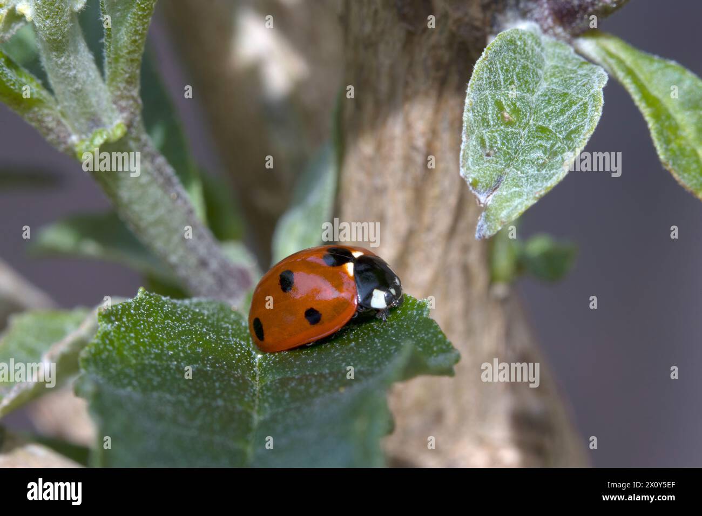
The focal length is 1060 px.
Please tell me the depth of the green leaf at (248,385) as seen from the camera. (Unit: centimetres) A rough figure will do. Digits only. 5
